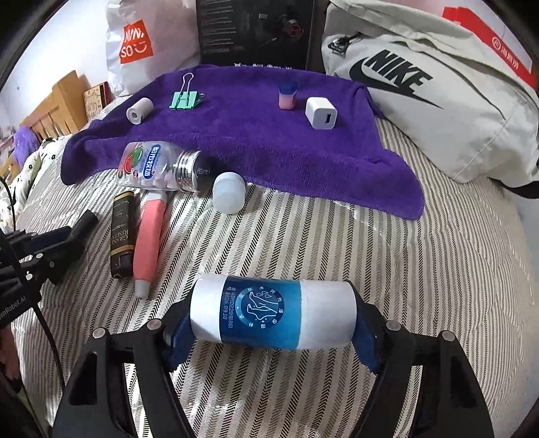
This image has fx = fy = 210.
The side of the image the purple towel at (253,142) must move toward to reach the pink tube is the left.
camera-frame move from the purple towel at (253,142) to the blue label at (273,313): 1.4 centimetres to the right, 9.4 centimetres down and 5.1 centimetres back
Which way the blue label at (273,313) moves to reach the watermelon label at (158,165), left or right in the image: left.
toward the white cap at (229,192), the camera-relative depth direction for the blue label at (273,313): farther
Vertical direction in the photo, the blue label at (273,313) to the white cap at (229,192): up.
